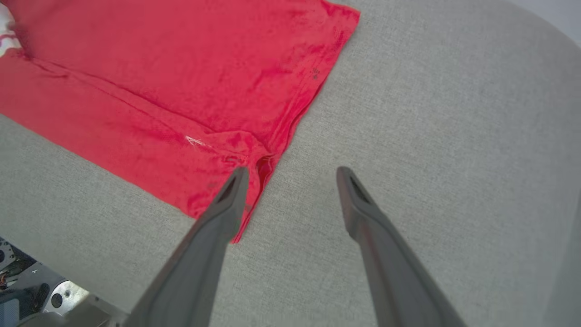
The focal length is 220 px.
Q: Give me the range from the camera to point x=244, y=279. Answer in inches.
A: 8.1
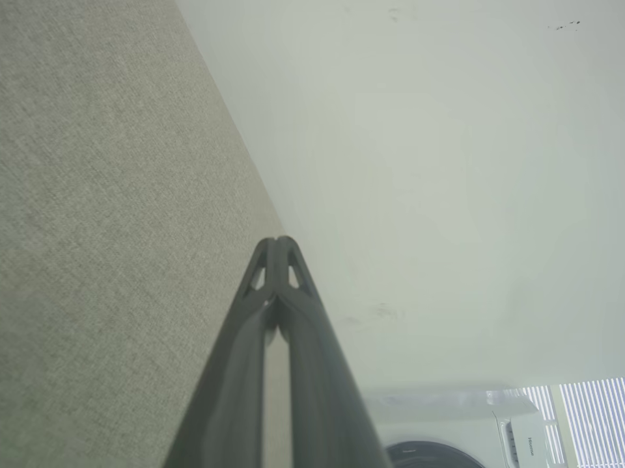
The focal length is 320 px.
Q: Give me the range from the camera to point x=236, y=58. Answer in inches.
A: 21.8
